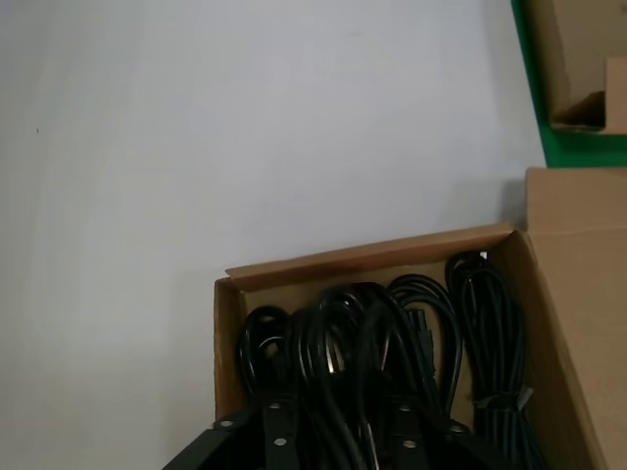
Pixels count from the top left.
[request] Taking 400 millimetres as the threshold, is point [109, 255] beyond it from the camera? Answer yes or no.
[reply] No.
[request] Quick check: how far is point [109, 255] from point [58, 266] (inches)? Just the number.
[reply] 1.4
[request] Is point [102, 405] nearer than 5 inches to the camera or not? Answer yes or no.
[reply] No.
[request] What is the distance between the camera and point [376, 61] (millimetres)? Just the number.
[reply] 320
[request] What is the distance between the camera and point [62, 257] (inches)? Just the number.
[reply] 10.8
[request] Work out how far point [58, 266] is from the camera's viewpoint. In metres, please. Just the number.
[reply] 0.272
